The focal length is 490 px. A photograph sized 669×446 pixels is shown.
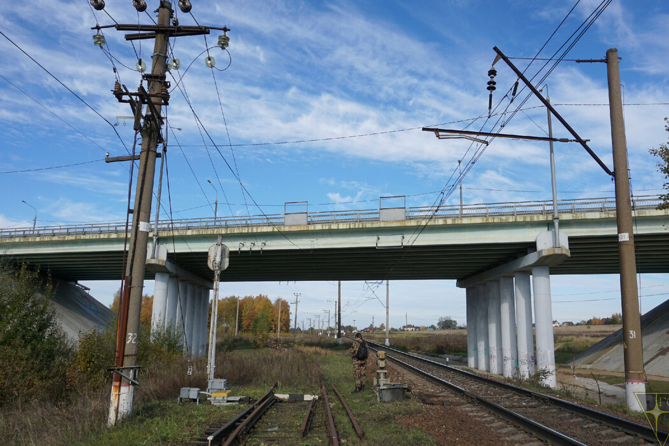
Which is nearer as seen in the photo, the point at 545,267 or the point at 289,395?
the point at 289,395

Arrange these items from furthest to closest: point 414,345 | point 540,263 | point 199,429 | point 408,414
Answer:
point 414,345
point 540,263
point 408,414
point 199,429

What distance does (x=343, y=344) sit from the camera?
71.6 metres

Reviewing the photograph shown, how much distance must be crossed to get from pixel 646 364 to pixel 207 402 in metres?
27.4

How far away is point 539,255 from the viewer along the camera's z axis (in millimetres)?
25546

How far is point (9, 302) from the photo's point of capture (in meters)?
18.9

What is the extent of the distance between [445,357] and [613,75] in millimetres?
34587

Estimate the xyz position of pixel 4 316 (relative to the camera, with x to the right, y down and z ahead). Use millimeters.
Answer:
(-12450, 3522, 18531)

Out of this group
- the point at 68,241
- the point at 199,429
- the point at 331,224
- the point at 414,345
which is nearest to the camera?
the point at 199,429

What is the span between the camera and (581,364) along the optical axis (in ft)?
116

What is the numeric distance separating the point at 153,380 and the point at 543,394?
12.2 metres

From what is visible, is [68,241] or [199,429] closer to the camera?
[199,429]

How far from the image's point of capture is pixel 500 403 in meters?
13.9

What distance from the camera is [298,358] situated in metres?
24.0

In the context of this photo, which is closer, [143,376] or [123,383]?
[123,383]

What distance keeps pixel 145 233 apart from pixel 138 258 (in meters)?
0.65

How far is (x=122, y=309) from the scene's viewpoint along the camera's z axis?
11081 mm

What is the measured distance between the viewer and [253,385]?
18.4m

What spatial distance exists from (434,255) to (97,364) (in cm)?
2136

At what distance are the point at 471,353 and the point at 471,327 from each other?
210cm

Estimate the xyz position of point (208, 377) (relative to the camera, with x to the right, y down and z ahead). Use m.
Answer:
(-3.99, 4.92, 15.48)

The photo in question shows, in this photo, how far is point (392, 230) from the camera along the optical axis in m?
29.8

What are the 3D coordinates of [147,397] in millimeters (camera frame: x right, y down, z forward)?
(-5195, 4858, 13586)
